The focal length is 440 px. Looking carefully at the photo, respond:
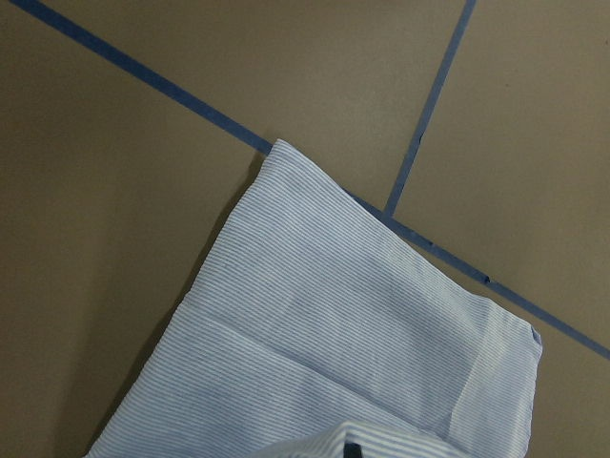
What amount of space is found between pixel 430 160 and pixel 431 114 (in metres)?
0.043

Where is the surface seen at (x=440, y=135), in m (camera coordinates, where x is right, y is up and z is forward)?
(0.123, 0.087, 0.402)

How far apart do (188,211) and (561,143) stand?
39.4 cm

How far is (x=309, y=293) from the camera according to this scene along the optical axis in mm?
348

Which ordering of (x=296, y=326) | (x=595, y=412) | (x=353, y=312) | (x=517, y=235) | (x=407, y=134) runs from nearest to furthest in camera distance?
(x=296, y=326) → (x=353, y=312) → (x=407, y=134) → (x=517, y=235) → (x=595, y=412)

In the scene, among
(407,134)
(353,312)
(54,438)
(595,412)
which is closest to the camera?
(54,438)

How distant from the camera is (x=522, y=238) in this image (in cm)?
44.0

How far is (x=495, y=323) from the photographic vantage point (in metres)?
0.418

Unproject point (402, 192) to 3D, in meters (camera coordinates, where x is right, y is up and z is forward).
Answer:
(0.084, 0.034, 0.384)

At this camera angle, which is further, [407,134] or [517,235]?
[517,235]

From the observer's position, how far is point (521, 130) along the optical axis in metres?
0.445

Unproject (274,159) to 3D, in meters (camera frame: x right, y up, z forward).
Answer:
(-0.023, 0.054, 0.333)

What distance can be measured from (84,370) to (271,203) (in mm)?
167

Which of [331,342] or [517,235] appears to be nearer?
[331,342]

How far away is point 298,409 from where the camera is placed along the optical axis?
1.090 feet

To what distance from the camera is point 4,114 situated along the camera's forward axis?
0.882 ft

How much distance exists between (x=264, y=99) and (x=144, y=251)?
14.2 centimetres

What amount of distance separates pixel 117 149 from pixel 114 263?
76mm

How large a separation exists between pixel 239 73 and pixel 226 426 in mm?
254

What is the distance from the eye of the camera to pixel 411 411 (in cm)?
37.3

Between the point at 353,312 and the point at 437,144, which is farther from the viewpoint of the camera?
the point at 437,144

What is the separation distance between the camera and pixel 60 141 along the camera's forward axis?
0.920 ft

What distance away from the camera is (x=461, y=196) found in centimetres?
41.0
